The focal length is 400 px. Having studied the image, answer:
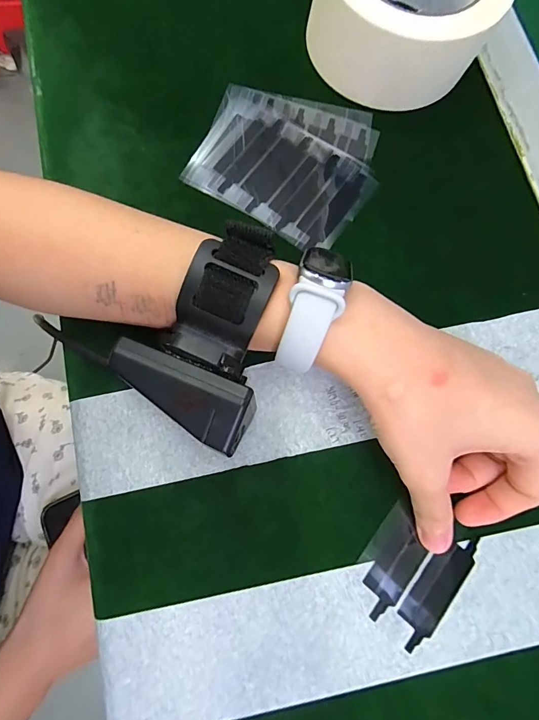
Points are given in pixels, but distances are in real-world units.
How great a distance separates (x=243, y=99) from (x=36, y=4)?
16.7cm

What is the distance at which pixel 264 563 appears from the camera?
0.21m

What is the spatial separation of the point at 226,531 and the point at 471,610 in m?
0.13

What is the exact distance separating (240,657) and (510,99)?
0.38 metres

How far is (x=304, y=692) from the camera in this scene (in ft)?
0.67

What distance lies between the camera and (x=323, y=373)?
22.9 cm

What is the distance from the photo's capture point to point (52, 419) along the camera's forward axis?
0.36 metres

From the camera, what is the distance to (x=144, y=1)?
259 mm

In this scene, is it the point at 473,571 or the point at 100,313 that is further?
the point at 473,571

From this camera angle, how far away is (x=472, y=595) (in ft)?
0.72

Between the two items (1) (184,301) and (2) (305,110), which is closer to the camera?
(1) (184,301)

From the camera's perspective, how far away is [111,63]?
0.25 meters

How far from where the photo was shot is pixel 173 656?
197 mm

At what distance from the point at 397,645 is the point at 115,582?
0.461 ft

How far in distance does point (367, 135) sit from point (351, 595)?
27.2 cm

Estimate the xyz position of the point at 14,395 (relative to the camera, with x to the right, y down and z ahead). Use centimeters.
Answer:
(-25.7, 3.5, 38.1)

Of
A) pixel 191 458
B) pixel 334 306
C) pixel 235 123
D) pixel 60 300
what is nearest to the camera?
pixel 334 306

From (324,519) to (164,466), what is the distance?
0.287 feet

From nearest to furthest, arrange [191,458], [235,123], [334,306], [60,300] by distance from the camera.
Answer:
[334,306]
[60,300]
[191,458]
[235,123]

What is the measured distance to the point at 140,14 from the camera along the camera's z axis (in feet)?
0.84

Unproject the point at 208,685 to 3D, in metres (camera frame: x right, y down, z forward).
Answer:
(-0.030, 0.151, 0.198)

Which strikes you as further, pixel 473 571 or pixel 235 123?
pixel 235 123

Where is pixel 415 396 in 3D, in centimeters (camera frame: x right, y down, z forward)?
(5.7, 1.4, 16.7)
